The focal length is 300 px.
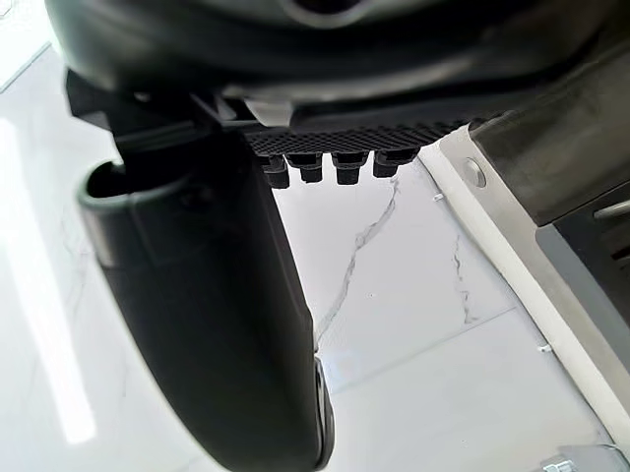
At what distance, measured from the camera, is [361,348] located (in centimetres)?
41.3

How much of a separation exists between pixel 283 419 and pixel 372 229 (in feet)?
1.242

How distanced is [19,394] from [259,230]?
0.833 meters

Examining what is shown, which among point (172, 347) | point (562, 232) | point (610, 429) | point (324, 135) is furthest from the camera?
point (610, 429)

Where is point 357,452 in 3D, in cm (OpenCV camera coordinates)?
(5.0, 28.1, 39.4)

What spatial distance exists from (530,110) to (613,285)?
0.131 m

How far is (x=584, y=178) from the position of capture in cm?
19.9

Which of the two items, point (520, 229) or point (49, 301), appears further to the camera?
point (49, 301)

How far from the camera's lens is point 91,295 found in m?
0.552

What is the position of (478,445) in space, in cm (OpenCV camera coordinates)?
(19.5, 25.1, 36.2)

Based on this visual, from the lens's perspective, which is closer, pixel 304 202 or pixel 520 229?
pixel 520 229

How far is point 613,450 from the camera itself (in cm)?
30.8

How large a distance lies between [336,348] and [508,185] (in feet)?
0.988

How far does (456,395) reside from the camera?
1.232 feet

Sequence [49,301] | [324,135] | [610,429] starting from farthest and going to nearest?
[49,301] > [610,429] > [324,135]

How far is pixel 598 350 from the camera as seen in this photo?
0.234 metres

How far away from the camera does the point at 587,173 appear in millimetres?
198

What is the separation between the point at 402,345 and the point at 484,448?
14.9cm

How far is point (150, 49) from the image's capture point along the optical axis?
0.137 ft

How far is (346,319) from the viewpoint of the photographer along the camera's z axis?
0.424 m

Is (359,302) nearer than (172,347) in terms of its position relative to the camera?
No

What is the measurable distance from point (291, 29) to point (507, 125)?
23.8 centimetres

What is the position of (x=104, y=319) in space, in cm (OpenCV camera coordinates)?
(-38.9, 14.0, 53.6)
